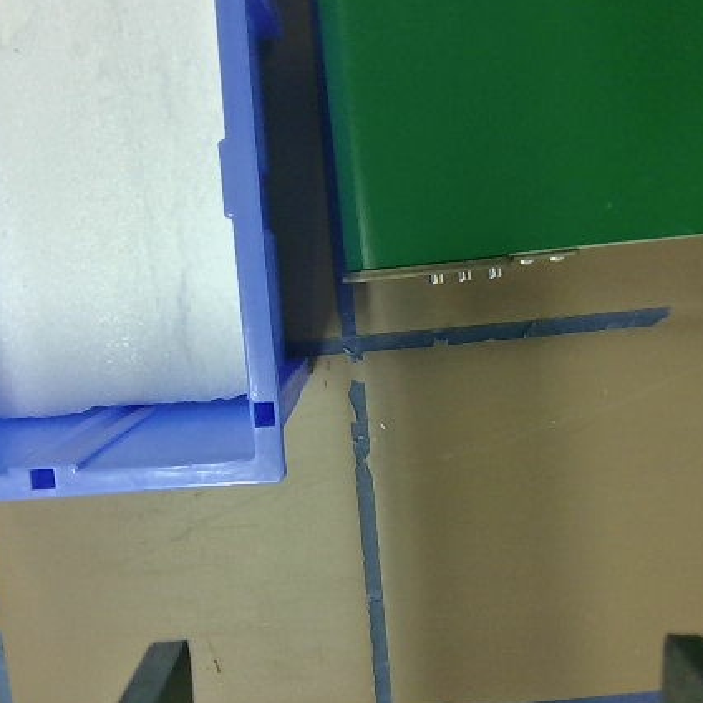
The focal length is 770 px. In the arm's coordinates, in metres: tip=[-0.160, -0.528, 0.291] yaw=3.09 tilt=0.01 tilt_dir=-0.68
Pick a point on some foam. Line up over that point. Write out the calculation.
Foam: pixel (78, 87)
Where the gripper would land: (390, 424)
Gap right in the image ≈ -0.158 m
Gap up in the image ≈ 0.187 m
Image right, in the arm's axes = (cos(yaw), sin(yaw)) = (cos(3.09), sin(3.09)) = (-0.999, 0.052)
Image up, in the arm's axes = (-sin(yaw), cos(yaw)) = (-0.052, -0.999)
Move = gap right × image right + gap up × image up = -0.158 × (-0.999, 0.052) + 0.187 × (-0.052, -0.999) = (0.148, -0.195) m
Goal = tip + move = (-0.160, -0.528) + (0.148, -0.195) = (-0.012, -0.723) m
Distance to move = √(0.148² + (-0.195)²) = 0.245 m
Lined up before moving (within 0.02 m)? 0.245 ≥ 0.02, so no
